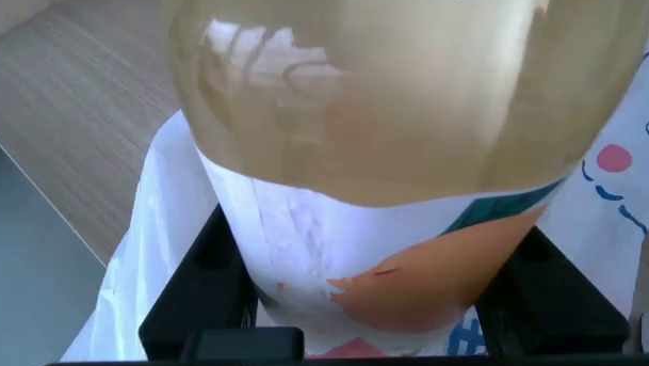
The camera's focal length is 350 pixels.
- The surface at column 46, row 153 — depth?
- 287 millimetres
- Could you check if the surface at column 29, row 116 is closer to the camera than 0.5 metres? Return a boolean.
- true
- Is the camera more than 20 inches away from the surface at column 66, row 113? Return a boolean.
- false
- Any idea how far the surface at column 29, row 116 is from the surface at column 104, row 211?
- 154 millimetres
